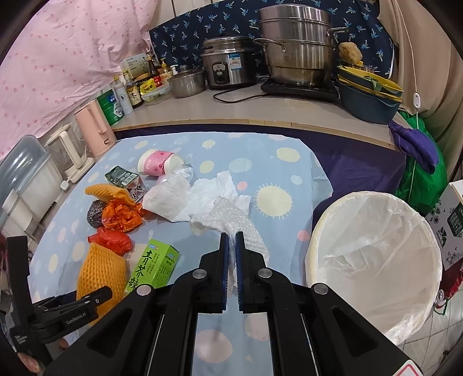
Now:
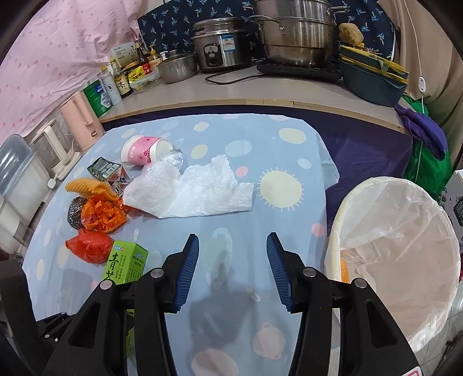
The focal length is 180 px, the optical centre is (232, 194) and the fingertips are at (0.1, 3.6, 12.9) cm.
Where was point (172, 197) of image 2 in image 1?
[183, 205]
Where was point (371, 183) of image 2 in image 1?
[352, 196]
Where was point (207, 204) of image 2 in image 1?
[212, 212]
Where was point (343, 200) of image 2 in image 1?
[325, 211]
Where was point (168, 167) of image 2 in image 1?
[181, 179]
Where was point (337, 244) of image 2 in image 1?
[315, 248]
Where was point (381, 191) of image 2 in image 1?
[363, 203]
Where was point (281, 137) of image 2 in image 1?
[278, 156]
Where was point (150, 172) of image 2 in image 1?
[167, 184]
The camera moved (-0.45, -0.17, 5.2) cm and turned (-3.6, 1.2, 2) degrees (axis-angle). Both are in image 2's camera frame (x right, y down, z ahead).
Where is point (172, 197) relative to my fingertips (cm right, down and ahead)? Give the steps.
Same point in image 1: (183, 205)
Lens distortion: small
Without the rotation = (183, 205) rotated by (3.6, -1.2, -2) degrees = (179, 195)
Parallax in x = 179 - 172 = 7 px, too small to triangulate
Depth ~ 24.8 cm
Right of the camera ~ -8.7 cm
Down from the camera ~ 0.5 cm
Offset = (right, down, depth) - fingertips = (-8.7, 0.5, 24.8) - (0.1, 3.6, 12.9) = (-8.8, -3.1, 11.9) cm
Is that point where the fingertips would close? no
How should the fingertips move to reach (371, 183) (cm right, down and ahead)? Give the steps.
Same point in image 1: (352, 196)
Lens distortion: too large to triangulate
Depth ~ 19.4 cm
Right of the camera ~ 19.3 cm
Down from the camera ~ -1.6 cm
Offset = (right, down, depth) - fingertips = (19.3, -1.6, 19.4) - (0.1, 3.6, 12.9) = (19.2, -5.2, 6.5) cm
Is that point where the fingertips would close? no
